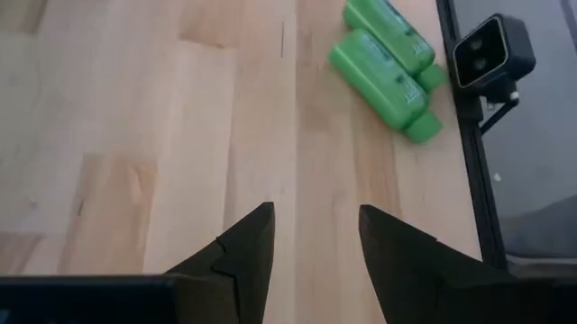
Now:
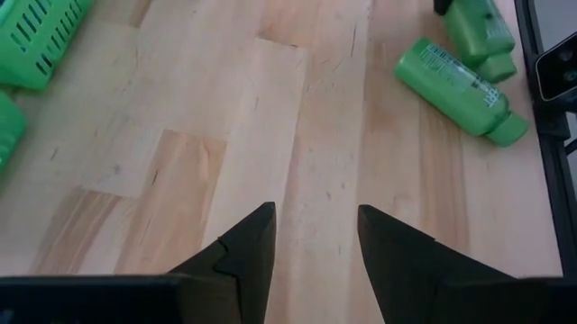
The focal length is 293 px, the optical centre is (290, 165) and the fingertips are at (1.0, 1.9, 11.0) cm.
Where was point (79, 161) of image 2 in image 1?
out of view
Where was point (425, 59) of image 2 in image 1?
[358, 48]
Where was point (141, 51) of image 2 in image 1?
[42, 63]
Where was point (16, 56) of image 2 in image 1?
out of view
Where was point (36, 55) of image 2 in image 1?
out of view
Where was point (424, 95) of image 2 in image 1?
[357, 85]
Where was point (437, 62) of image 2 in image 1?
[369, 52]
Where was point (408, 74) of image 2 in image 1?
[344, 62]
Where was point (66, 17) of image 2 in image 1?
out of view
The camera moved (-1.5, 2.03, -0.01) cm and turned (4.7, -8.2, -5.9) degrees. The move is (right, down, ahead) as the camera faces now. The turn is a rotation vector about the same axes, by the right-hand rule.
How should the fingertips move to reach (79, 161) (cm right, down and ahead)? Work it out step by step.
Match in image 1: out of view, so can't triangulate
Depth ~ 17.9 cm
Right of the camera ~ -13.1 cm
Down from the camera ~ -0.2 cm
From the fingertips = (right, down, depth) - fingertips = (-13.1, -0.2, 17.9) - (1.0, 1.9, 11.0) = (-14.1, -2.1, 6.9) cm
If I closed now, would that point be between the fingertips? no
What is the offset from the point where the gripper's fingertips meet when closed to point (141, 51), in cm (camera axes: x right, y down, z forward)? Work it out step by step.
Match in image 1: (42, 63)
Lens distortion: small
Corrected for the turn = (42, 63) rotated by (-4.7, 8.2, 5.9) degrees = (120, 78)
Parallax in y = 78 - 51 = 27 px
Pixels from centre = 78 - 165 = -87 px
Depth = (focal length * move down - pixels from centre * move ahead) / parallax = (293 * 2.03 - (-87) * (-0.01)) / 27 = (594.79 - 0.87) / 27 = 593.92 / 27 = 22.0 cm
Right of the camera ~ -11.4 cm
Down from the camera ~ -8.6 cm
From the fingertips = (right, down, depth) - fingertips = (-11.4, -8.6, 22.0) - (1.0, 1.9, 11.0) = (-12.4, -10.5, 11.0) cm
If I closed now, would that point be between the fingertips? no
